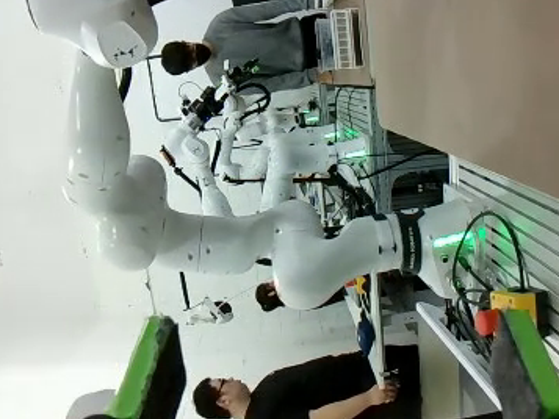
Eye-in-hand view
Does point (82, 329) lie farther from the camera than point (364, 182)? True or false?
True.
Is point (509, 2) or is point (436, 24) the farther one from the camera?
Point (436, 24).
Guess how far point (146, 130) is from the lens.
5.47 m.
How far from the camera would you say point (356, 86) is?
2.28 m.
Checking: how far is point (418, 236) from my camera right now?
1.05 m.
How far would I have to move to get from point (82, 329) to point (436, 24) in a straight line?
5.00 m.
